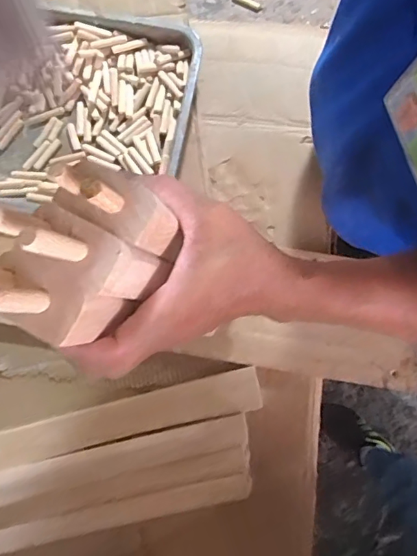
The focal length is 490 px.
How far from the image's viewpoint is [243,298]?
1.078ft

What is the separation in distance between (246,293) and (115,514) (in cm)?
40.4

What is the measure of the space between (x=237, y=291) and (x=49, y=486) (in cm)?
42.0

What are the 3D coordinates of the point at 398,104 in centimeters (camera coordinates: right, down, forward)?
(11.8, -10.7, 28.1)

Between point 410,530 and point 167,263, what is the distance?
2.342 ft

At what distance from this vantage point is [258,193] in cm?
66.8

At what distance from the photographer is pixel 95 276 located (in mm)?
240

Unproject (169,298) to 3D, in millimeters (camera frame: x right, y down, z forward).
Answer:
(-21, 10, 298)

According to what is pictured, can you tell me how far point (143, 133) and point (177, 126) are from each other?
61 millimetres

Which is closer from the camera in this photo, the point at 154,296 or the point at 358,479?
the point at 154,296

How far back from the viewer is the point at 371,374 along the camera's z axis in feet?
2.000

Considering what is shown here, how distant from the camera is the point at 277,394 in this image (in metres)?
0.639

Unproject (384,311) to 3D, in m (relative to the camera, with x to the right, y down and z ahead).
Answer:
(0.135, 0.025, 0.370)

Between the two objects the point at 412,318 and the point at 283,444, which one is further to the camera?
the point at 283,444

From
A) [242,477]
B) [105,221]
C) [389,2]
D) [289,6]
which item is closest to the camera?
[105,221]

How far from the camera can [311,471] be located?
62.5 centimetres

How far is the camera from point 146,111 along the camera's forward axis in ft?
2.214

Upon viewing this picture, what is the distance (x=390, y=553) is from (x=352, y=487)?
687 mm

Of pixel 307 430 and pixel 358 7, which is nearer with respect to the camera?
pixel 358 7

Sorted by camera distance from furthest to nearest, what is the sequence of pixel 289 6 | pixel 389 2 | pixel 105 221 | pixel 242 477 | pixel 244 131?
pixel 289 6, pixel 244 131, pixel 242 477, pixel 389 2, pixel 105 221

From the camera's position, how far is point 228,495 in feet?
1.988

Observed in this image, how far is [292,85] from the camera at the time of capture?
66.4cm
